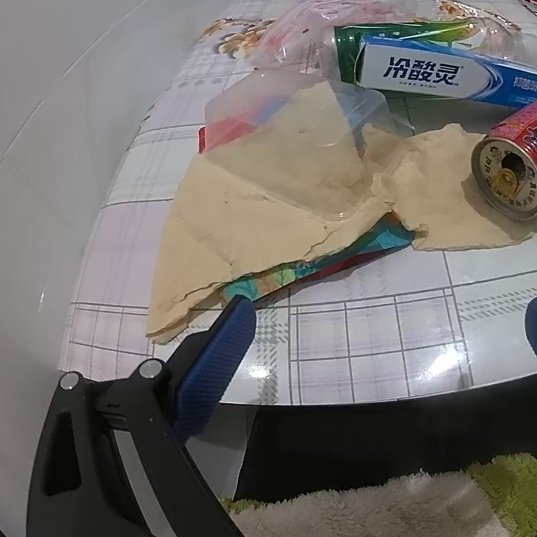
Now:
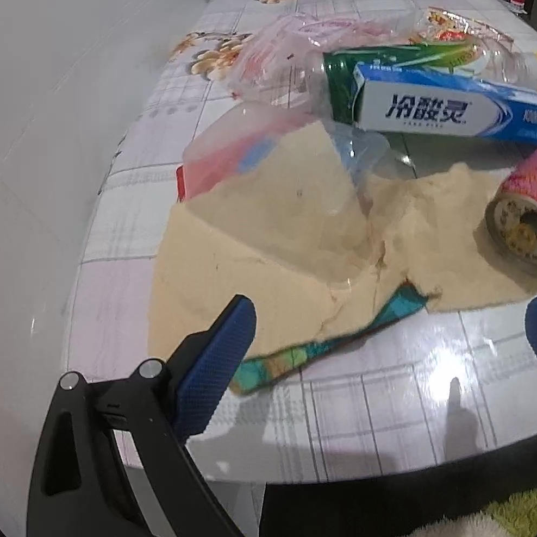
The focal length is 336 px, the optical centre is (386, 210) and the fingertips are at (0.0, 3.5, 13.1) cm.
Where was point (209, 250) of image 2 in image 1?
[221, 190]
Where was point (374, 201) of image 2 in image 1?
[368, 146]
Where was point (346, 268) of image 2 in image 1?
[340, 203]
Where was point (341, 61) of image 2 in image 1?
[350, 34]
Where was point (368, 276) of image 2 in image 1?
[359, 210]
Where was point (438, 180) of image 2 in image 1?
[431, 136]
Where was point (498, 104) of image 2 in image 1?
[487, 68]
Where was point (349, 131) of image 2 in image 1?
[351, 89]
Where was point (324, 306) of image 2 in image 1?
[316, 233]
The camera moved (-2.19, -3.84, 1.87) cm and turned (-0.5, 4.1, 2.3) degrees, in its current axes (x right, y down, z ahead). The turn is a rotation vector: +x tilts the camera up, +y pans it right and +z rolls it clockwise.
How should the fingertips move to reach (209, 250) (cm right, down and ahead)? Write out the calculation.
Match in image 1: (221, 190)
Lens distortion: too large to triangulate
Depth ≈ 19.9 cm
Right of the camera ≈ -11.7 cm
Down from the camera ≈ 2.6 cm
Offset = (right, down, depth) - fingertips = (-11.7, 2.6, 19.9) - (0.0, 3.5, 13.1) = (-11.7, -0.9, 6.8) cm
Between the fingers? no
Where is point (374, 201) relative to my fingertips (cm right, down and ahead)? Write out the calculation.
Match in image 1: (368, 146)
Lens distortion: small
With the camera's turn undone = (368, 146) rotated by (0.5, -4.1, -2.3) degrees = (341, 144)
Shift in y = 144 - 201 = -57 px
Pixels from centre = 144 - 210 = -66 px
Depth = (focal length × move down - pixels from centre × move ahead) / shift = (336 × (-3.84) - (-66) × 1.87) / (-57) = (-1290.24 - (-123.42)) / (-57) = -1166.82 / (-57) = 20.5 cm
Right of the camera = (x - centre x) × depth / focal length = (374 - 386) × 20.5 / 336 = -0.7 cm
Down from the camera = (y - centre y) × depth / focal length = (201 - 210) × 20.5 / 336 = -0.5 cm
Offset = (right, down, depth) - fingertips = (-0.7, -0.5, 20.5) - (0.0, 3.5, 13.1) = (-0.7, -4.0, 7.4) cm
Between the fingers? no
